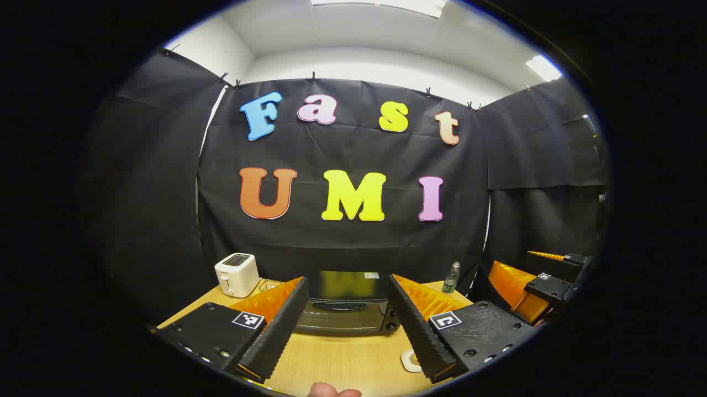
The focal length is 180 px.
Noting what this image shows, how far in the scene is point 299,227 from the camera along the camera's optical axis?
0.824m

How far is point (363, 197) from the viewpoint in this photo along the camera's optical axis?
89.6 cm

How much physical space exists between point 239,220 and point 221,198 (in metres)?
0.164

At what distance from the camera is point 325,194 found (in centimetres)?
87.0

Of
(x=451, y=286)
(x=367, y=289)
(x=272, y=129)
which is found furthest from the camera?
(x=272, y=129)

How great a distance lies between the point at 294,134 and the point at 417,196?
767 mm

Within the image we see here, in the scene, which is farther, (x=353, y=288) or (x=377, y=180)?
(x=377, y=180)

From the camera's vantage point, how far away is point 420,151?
89.8 cm

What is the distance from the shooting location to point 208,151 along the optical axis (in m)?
0.684

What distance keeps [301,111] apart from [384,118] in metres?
0.472

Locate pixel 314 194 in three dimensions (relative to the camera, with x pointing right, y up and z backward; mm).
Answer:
(-198, 45, -858)

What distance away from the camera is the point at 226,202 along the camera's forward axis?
0.724 m

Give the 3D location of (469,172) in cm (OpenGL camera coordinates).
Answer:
(68.4, 20.5, -86.6)

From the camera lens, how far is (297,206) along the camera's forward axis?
2.735ft

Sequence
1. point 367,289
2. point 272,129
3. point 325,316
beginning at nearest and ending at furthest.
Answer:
point 325,316, point 367,289, point 272,129

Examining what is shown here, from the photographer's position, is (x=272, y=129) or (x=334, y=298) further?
(x=272, y=129)

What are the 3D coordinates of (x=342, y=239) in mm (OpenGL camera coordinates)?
(-59, -208, -861)

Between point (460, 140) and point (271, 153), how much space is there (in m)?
1.095

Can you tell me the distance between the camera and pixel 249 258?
0.601m

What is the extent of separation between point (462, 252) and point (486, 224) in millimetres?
258

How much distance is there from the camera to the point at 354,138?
2.911 feet

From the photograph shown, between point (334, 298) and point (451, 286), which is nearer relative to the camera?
point (334, 298)

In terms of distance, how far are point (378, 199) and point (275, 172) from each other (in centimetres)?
55.0
